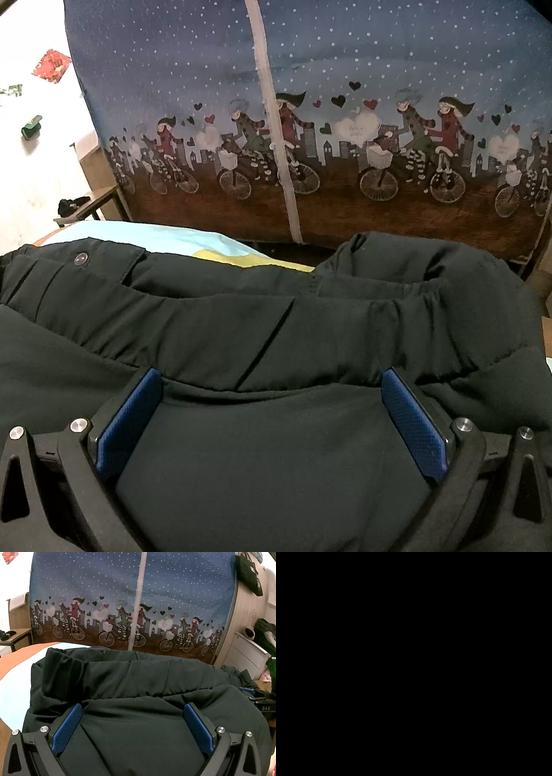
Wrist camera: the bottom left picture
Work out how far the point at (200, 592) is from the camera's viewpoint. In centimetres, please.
around 59.0 cm
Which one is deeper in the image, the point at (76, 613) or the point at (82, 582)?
the point at (76, 613)
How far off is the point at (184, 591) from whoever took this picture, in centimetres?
around 58.0 cm
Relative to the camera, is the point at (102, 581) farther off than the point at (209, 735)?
yes
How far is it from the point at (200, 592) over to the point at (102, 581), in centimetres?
around 58.5 cm
